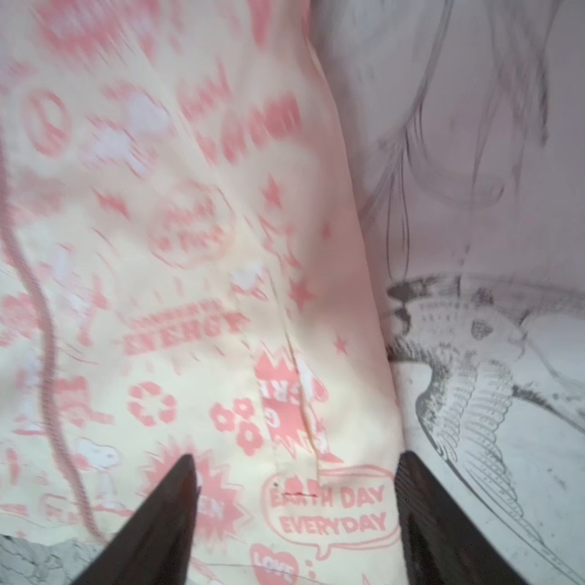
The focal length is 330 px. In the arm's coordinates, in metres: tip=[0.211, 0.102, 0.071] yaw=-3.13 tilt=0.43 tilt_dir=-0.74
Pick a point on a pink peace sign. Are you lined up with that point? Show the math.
Pink peace sign: pixel (46, 116)
Where the gripper would land: (337, 388)
Gap right in the image ≈ -0.163 m
Gap up in the image ≈ 0.119 m
Image right, in the arm's axes = (cos(yaw), sin(yaw)) = (cos(-3.13), sin(-3.13)) = (-1.000, -0.012)
Image up, in the arm's axes = (-sin(yaw), cos(yaw)) = (0.012, -1.000)
Move = gap right · image right + gap up · image up = -0.163 · (-1.000, -0.012) + 0.119 · (0.012, -1.000) = (0.164, -0.117) m
Target = tip + move = (0.211, 0.102) + (0.164, -0.117) = (0.375, -0.015) m
Distance to move = √(0.164² + (-0.117)²) = 0.201 m
Lined up (within 0.02 m)? 0.201 ≥ 0.02, so no
